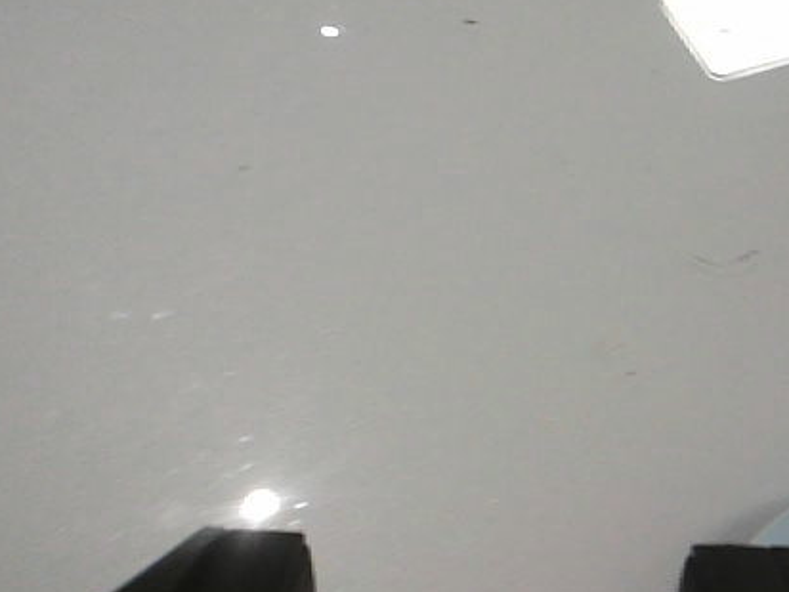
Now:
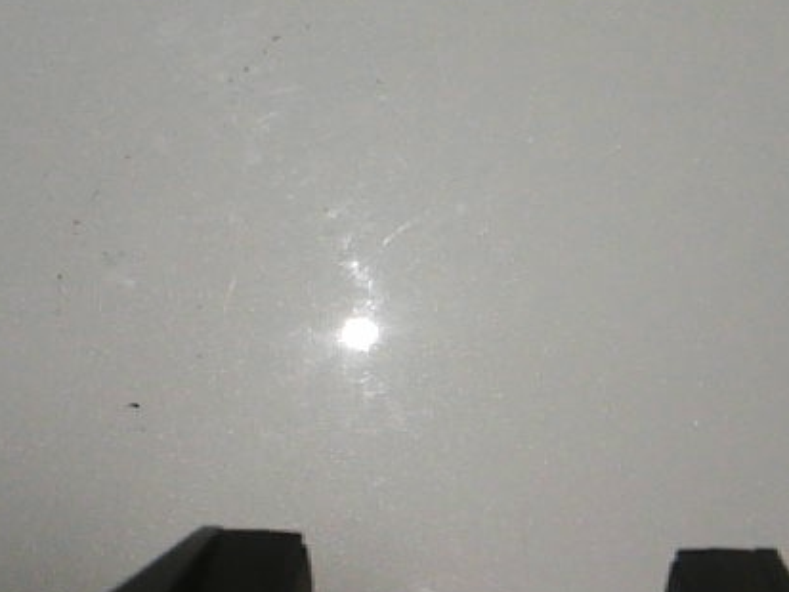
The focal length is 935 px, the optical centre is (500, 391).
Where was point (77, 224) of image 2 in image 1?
out of view
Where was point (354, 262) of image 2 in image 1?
out of view
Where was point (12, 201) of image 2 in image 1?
out of view
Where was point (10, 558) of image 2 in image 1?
out of view
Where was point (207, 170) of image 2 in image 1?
out of view
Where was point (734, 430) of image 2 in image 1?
out of view
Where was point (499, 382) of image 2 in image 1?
out of view
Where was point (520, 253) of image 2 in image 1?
out of view
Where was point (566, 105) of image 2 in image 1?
out of view
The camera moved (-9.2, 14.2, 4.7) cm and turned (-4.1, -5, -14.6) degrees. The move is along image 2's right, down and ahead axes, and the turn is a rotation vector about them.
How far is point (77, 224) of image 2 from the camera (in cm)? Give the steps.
Same point in image 1: out of view, so can't triangulate
Estimated depth ≈ 30.7 cm
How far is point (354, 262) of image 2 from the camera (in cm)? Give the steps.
Same point in image 1: out of view, so can't triangulate
Estimated depth ≈ 30.2 cm
